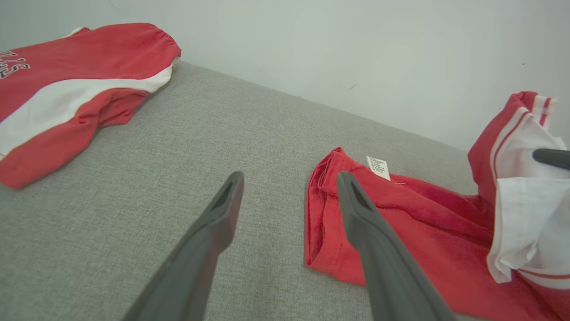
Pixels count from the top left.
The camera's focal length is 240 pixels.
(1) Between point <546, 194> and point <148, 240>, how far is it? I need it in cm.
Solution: 28.6
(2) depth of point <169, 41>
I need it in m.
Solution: 0.336
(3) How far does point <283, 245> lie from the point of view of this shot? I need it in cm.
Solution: 18.8
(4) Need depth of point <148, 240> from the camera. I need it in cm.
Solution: 16.4
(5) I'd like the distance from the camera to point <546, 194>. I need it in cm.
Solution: 16.2
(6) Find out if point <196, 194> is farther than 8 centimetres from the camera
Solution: Yes
